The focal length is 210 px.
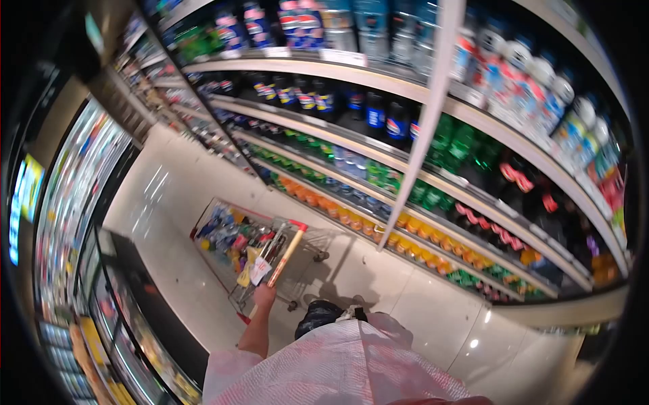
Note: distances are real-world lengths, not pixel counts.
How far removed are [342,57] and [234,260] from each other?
1306 mm

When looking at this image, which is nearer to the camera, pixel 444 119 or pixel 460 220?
pixel 444 119

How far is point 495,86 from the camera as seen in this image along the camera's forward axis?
0.908 feet

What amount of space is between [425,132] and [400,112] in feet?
0.509

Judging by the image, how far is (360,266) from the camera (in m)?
1.656

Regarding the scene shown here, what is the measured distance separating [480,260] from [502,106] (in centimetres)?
95.6

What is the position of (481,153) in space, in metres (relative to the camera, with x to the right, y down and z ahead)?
(0.506, -0.159, 0.516)

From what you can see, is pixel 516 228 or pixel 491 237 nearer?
pixel 516 228

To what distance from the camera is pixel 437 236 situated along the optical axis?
105.7 cm

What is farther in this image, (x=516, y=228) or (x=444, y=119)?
(x=516, y=228)

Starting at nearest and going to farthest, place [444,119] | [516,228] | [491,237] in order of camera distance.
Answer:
[444,119], [516,228], [491,237]

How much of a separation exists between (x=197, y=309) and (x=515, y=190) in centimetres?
243.4

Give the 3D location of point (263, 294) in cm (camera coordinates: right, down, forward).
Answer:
(-22.9, 34.8, 70.8)

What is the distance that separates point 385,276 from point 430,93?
5.239 feet

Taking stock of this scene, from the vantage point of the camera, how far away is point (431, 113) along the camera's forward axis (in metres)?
0.338

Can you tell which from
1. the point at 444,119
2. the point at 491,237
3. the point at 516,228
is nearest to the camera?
the point at 444,119

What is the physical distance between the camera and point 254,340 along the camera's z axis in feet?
1.449

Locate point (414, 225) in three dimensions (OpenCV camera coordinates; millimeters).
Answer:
(510, 126, 1089)

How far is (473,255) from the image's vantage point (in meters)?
0.918

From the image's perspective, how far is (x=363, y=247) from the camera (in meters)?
1.725

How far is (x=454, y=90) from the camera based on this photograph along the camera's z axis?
32.0cm

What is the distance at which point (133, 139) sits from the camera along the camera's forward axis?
3308 millimetres

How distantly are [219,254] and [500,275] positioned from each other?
1.767 metres
